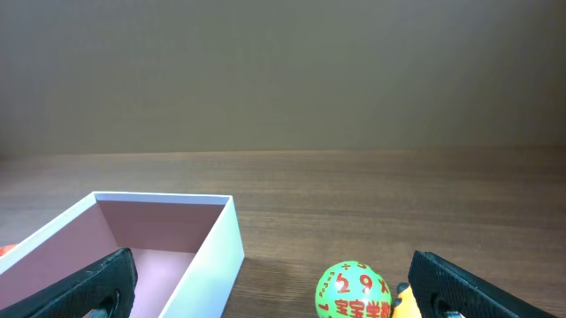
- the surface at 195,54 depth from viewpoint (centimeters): 58.9
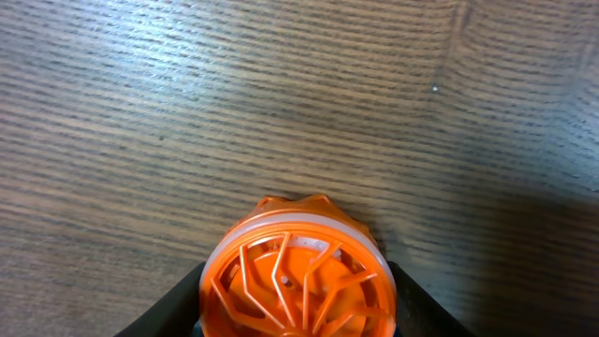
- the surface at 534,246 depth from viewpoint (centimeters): 9.6
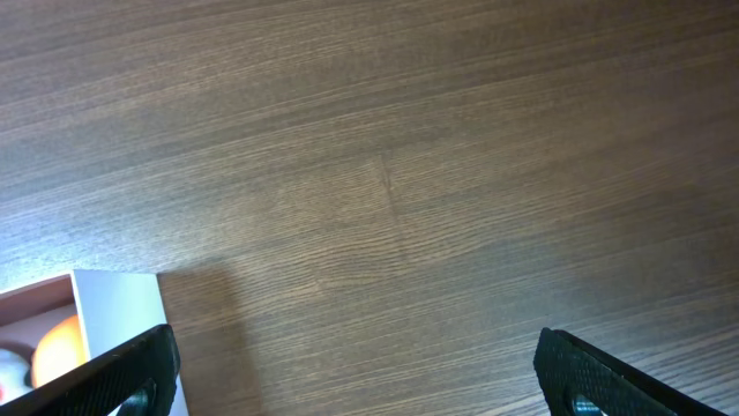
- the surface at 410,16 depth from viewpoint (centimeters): 36.2
